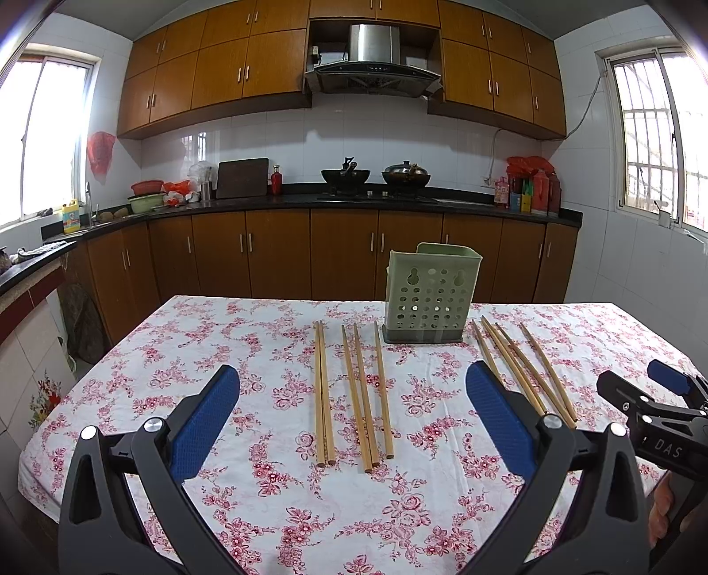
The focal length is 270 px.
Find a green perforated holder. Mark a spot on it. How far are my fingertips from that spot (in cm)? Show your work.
Where the fingertips would meet: at (352, 358), depth ~ 13.1 cm
Green perforated holder: at (427, 297), depth ~ 37.5 cm
Ahead = object depth - fingertip depth = 37.5 - 13.1 = 24.4 cm
Right of the fingertips ~ 10.5 cm
Down from the fingertips ~ -2.2 cm
Distance = sqrt(ahead**2 + right**2 + down**2) = sqrt(24.4**2 + 10.5**2 + (-2.2)**2) = 26.7 cm
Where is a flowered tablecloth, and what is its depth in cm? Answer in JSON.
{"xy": [248, 354], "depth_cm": 35.9}
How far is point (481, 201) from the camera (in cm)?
194.4
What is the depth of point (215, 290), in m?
1.573
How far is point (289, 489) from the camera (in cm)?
17.7
